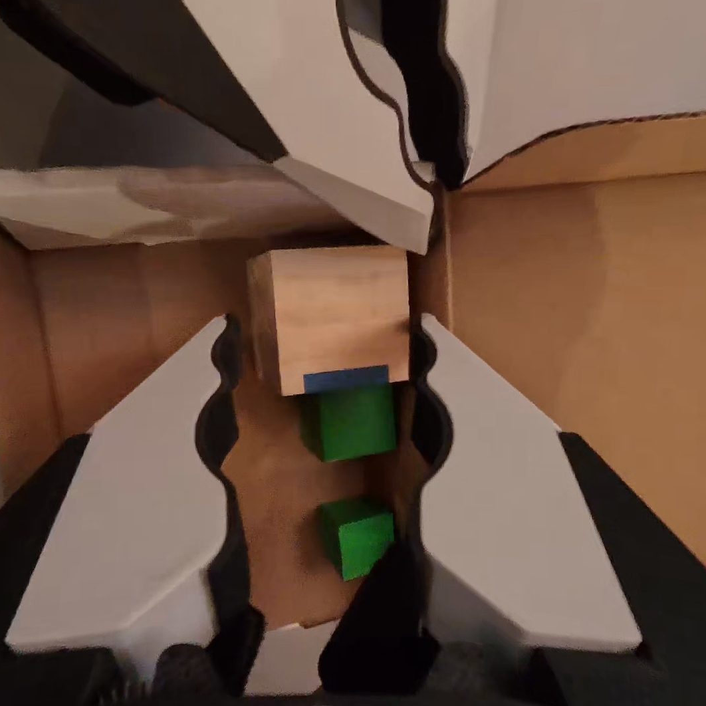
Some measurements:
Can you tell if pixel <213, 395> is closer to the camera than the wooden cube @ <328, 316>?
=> yes
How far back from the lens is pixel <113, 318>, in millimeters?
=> 161 millimeters
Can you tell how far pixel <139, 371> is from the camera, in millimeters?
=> 165 millimeters
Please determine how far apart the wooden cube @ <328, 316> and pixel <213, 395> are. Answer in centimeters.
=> 5.1 centimeters
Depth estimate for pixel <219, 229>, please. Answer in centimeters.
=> 15.8 centimeters
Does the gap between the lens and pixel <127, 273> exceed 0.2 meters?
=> no
